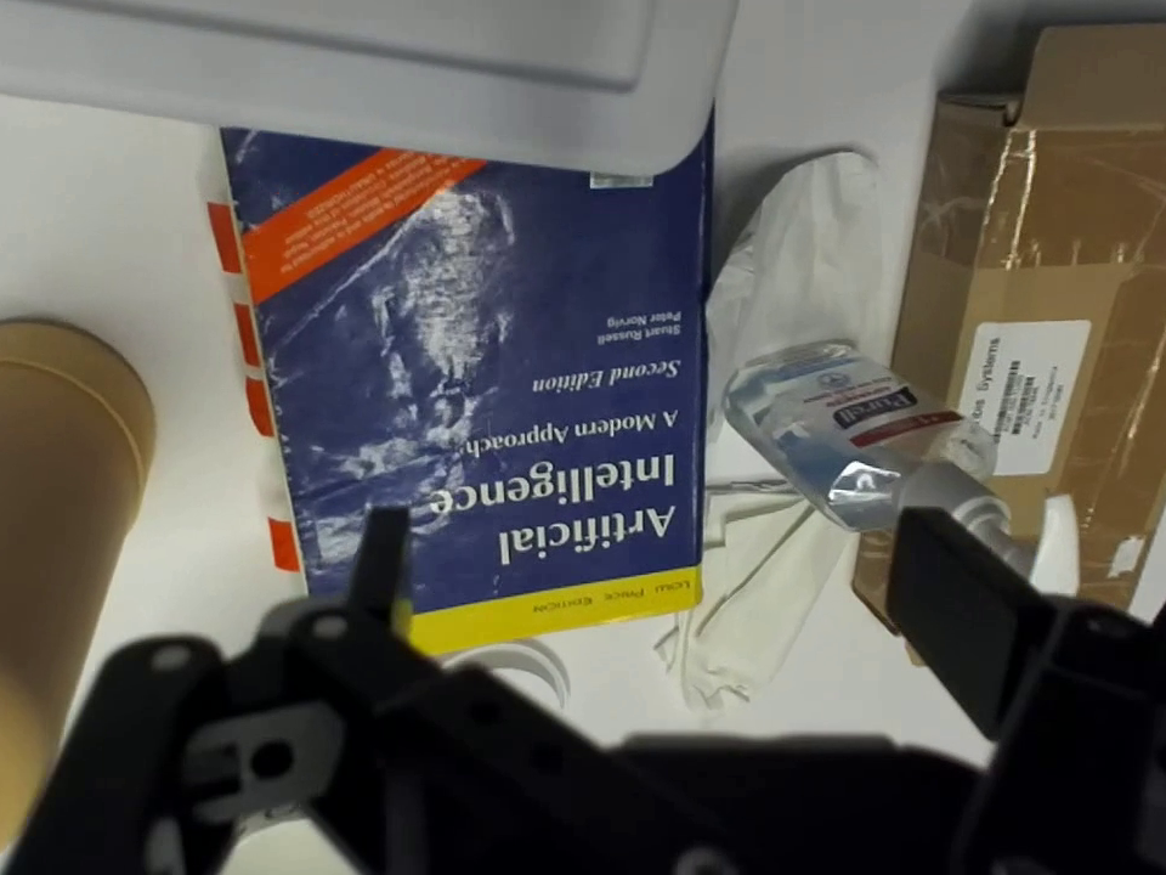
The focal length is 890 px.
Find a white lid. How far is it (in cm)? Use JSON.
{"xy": [567, 83], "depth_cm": 24.3}
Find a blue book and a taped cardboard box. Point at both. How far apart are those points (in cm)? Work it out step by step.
Blue book: pixel (481, 287), depth ≈ 34.4 cm
Taped cardboard box: pixel (1081, 247), depth ≈ 37.6 cm
Gap in the image plane ≈ 25.4 cm
Depth gap = 37.6 − 34.4 = 3.2 cm
Straight-line distance = √(gap in the image plane² + depth gap²) = √(25.4² + 3.2²) = 25.6 cm
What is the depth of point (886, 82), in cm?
38.3
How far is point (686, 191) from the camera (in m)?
0.344
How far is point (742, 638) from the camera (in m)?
0.488
